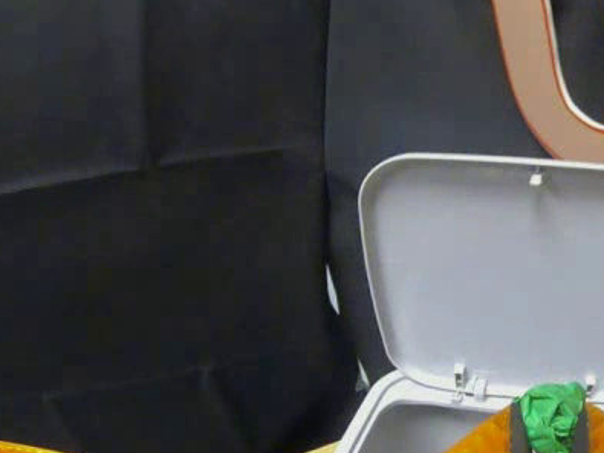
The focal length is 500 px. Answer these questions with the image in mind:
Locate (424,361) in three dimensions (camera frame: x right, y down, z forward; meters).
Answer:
(0.088, 0.119, 0.357)

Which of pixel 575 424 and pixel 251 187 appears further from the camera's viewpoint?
pixel 251 187

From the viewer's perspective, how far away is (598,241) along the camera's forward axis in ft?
0.779

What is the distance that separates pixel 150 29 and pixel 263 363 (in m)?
0.706

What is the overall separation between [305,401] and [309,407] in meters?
0.028

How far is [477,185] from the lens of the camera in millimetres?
261

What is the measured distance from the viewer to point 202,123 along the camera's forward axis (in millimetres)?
773

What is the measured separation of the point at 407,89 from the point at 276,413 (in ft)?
2.615

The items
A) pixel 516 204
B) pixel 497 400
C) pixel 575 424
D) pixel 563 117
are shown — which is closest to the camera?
pixel 575 424

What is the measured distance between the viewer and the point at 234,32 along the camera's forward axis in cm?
73.9

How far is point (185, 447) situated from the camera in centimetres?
90.7

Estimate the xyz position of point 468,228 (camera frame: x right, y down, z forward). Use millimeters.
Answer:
(100, 2, 280)

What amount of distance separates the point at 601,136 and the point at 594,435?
1.187 feet

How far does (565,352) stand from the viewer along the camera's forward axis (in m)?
0.291

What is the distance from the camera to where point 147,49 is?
2.272 feet

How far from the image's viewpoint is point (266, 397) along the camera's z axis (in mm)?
983

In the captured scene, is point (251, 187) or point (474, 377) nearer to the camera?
point (474, 377)

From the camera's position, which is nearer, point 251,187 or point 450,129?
point 450,129

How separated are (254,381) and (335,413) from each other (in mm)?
254

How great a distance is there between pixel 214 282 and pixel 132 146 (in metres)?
0.300

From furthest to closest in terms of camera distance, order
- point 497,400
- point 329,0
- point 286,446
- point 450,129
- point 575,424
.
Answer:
point 286,446, point 329,0, point 450,129, point 497,400, point 575,424

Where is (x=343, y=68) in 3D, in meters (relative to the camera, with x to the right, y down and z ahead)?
(0.053, -0.289, 0.762)

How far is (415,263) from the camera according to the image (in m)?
0.314
